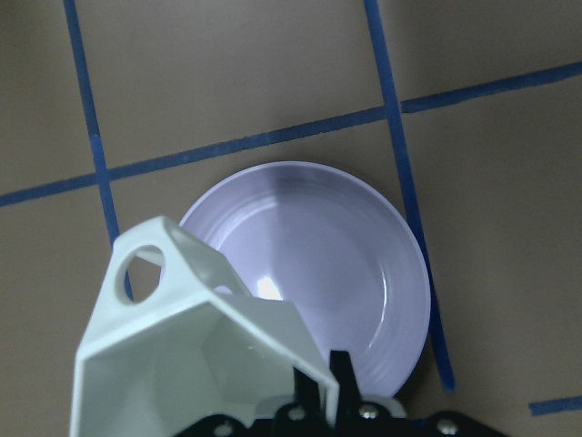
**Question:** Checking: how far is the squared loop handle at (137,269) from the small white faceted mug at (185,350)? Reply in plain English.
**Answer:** The real-world distance between the squared loop handle at (137,269) and the small white faceted mug at (185,350) is approximately 19 centimetres.

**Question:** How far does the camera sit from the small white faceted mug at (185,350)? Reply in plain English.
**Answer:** Measured from the camera, the small white faceted mug at (185,350) is 17 centimetres away.

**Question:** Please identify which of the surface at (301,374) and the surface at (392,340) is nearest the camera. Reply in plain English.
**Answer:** Between the surface at (301,374) and the surface at (392,340), the one that comes first in depth is the surface at (301,374).

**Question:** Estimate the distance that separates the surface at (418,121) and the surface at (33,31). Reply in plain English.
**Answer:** Measured in 3D, the distance from the surface at (418,121) to the surface at (33,31) is 32 centimetres.

